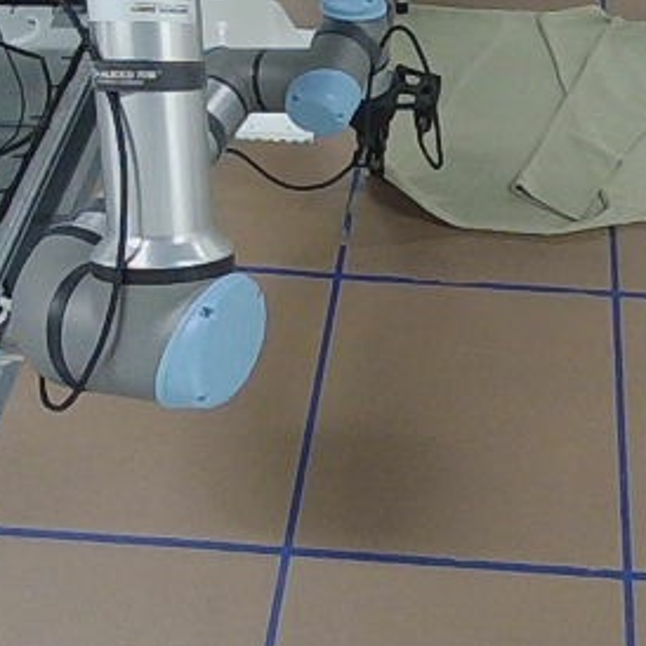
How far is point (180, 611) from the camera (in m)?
0.98
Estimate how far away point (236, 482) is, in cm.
107.2
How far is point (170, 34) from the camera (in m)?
0.66
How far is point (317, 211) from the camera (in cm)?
132.6
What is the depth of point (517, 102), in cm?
146.3
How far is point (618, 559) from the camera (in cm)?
102.0
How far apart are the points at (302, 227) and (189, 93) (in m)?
0.63
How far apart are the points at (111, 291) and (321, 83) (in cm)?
37.6
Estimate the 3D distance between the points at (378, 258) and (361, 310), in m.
0.09
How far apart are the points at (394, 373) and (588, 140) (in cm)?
52.3
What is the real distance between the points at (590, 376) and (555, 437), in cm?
10.4
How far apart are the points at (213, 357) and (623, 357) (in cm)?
63.7
